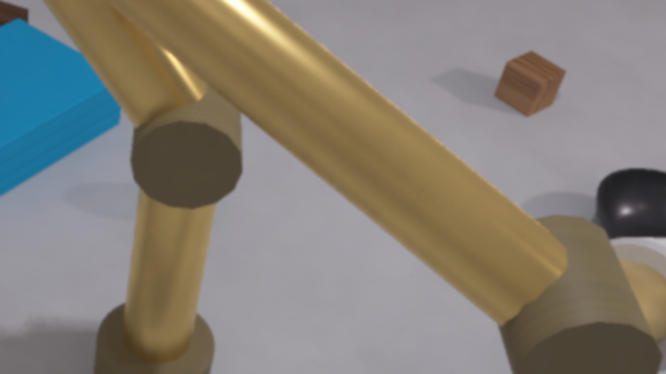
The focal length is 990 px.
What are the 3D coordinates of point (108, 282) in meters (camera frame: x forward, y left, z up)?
(0.637, 0.146, -0.063)

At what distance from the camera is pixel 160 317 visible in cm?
52.9

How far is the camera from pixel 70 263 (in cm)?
64.3

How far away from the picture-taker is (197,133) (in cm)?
44.2

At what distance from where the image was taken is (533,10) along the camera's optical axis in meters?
1.069

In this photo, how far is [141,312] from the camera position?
0.530 meters

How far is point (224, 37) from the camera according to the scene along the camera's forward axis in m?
0.366

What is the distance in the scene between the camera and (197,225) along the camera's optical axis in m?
0.493

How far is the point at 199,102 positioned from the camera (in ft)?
1.479

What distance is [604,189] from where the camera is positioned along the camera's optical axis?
0.789m

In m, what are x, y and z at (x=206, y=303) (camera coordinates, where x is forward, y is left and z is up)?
(0.643, 0.082, -0.076)
